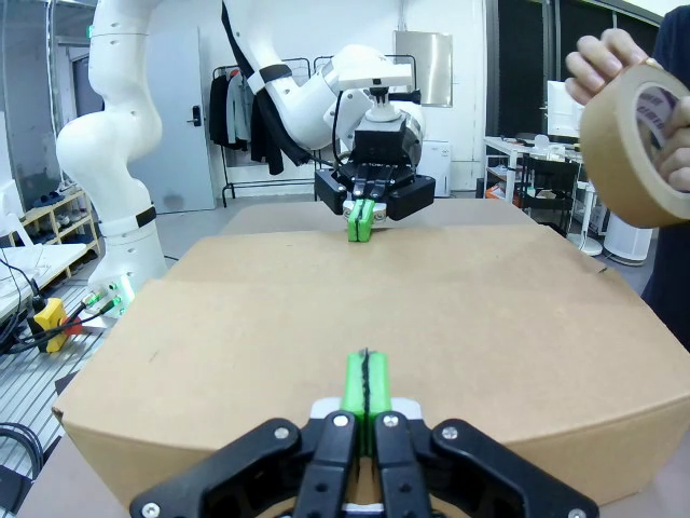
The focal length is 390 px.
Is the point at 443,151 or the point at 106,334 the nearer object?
the point at 106,334

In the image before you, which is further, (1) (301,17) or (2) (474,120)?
(2) (474,120)

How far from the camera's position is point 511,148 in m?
2.585

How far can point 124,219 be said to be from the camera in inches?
23.81

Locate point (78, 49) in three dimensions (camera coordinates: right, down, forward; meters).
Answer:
(-3.224, -2.648, 3.256)

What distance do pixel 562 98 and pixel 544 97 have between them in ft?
5.767

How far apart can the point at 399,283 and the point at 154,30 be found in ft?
14.704

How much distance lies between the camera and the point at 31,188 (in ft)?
7.917

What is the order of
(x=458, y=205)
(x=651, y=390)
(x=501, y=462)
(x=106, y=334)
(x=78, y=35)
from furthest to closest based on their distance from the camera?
(x=78, y=35)
(x=458, y=205)
(x=106, y=334)
(x=651, y=390)
(x=501, y=462)

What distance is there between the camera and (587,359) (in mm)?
167

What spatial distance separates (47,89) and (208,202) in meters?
2.056

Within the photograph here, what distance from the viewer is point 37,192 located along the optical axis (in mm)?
2490

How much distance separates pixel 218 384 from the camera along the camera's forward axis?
0.165m

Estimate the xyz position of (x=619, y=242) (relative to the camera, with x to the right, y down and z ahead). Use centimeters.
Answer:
(208.2, -20.8, 241.6)

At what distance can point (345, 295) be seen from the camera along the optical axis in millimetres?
245

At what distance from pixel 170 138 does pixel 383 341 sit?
394.0 cm

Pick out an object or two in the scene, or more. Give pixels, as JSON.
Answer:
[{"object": "roll", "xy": [635, 141]}]

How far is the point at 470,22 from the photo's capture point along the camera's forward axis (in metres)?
3.366
